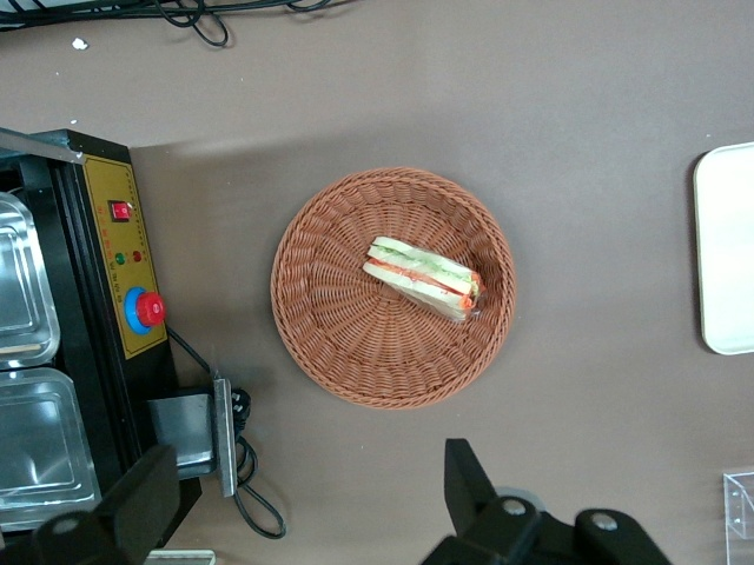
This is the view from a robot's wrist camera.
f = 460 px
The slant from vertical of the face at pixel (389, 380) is 42°.
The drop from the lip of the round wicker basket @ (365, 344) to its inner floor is 44mm.
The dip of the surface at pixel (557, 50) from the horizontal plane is 0°.
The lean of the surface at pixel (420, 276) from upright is 45°.
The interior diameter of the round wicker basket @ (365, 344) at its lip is 275mm.
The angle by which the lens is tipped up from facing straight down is 8°.
